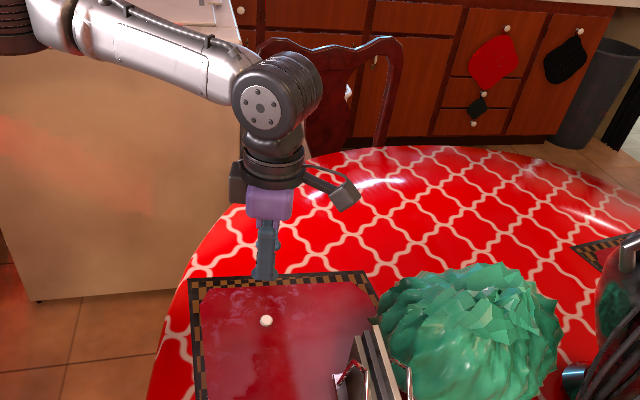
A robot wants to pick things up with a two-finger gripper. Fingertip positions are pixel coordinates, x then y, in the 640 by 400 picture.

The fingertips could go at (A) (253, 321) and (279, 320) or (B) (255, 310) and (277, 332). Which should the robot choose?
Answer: A

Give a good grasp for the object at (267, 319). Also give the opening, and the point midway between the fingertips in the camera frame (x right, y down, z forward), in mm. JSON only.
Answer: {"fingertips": [[251, 320], [281, 322]], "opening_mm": 41, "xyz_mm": [-75, 171, 635]}

